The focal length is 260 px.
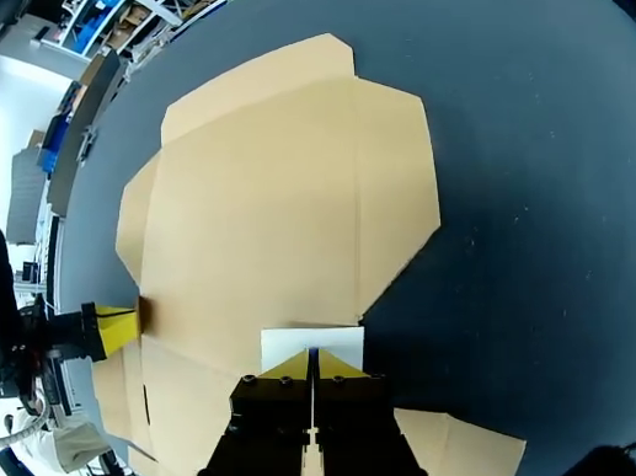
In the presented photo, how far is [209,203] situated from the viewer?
0.16 metres

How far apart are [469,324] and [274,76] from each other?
189mm

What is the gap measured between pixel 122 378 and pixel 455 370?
300 millimetres

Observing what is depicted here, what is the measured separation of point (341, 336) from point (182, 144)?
0.20 metres

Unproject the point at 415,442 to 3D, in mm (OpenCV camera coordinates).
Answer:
(45, 91, 84)

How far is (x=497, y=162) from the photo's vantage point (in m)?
0.09

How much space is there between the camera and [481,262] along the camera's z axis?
0.300 feet

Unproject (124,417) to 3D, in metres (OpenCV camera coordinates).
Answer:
(-0.218, 0.194, 0.175)

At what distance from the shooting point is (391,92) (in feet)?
0.39

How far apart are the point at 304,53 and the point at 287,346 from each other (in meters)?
0.18

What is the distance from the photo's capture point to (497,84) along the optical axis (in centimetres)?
9.7

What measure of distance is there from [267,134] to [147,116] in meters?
0.23

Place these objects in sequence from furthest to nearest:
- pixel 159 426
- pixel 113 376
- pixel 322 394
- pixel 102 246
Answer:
pixel 102 246 → pixel 113 376 → pixel 159 426 → pixel 322 394

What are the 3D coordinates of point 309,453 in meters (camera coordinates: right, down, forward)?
(-0.004, 0.113, 0.102)

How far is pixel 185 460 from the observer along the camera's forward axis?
0.14 m

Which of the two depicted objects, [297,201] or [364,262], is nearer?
[364,262]

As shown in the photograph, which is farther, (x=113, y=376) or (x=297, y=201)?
(x=113, y=376)

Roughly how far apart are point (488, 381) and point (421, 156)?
104 mm

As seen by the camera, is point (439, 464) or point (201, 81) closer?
point (439, 464)

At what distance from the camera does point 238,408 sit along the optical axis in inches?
2.52

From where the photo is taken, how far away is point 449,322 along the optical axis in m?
0.09

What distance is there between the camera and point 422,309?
3.87 inches

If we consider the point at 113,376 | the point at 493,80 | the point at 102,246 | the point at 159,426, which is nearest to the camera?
the point at 493,80
